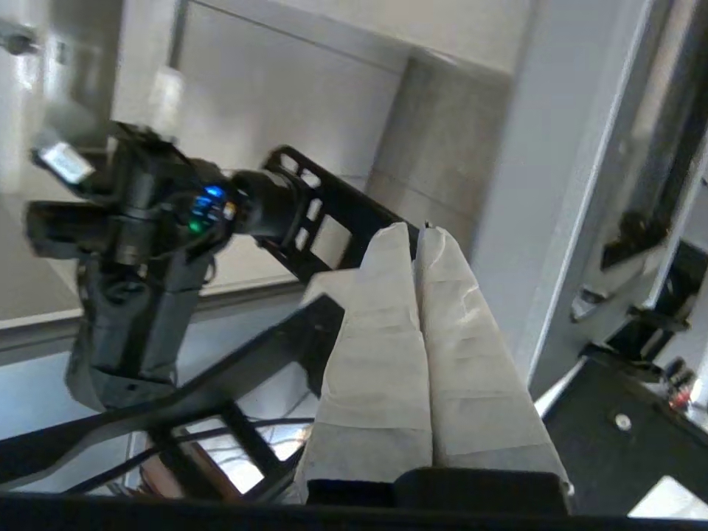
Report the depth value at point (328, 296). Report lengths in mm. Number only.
316
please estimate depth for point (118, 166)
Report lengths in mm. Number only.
431
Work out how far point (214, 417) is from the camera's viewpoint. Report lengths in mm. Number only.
277
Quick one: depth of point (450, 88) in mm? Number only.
1243
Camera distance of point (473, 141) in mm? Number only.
1224
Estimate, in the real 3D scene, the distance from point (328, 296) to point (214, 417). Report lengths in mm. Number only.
102
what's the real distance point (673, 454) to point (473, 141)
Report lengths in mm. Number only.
984
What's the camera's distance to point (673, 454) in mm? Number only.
360
